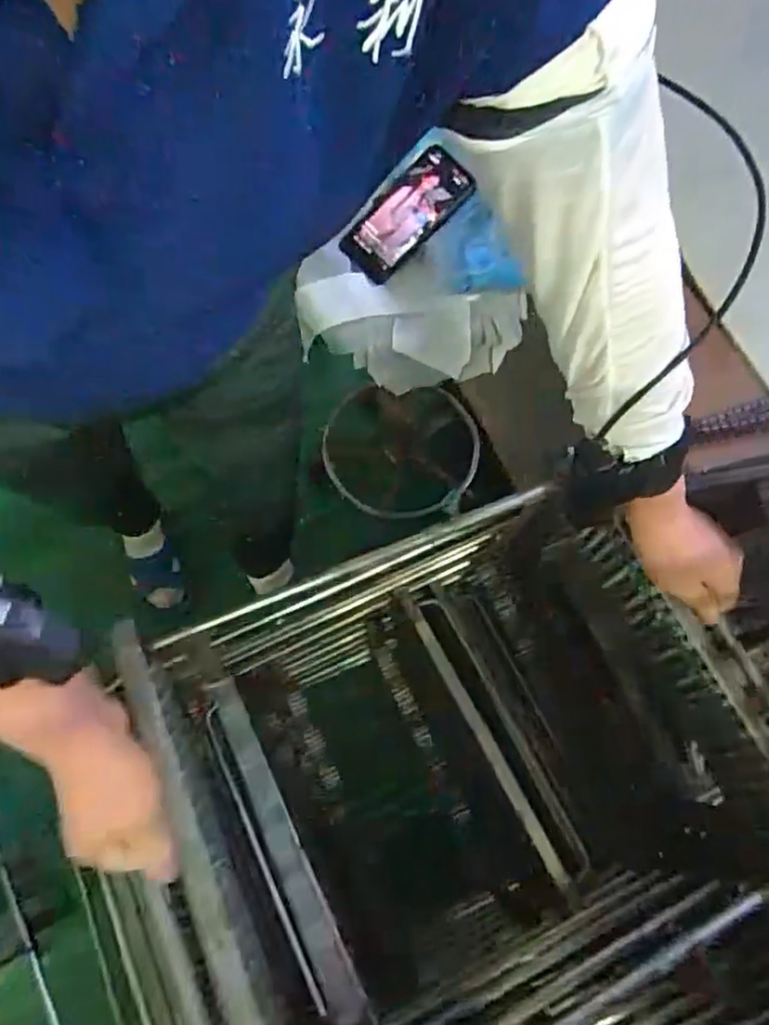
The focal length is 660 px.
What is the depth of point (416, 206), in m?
0.775
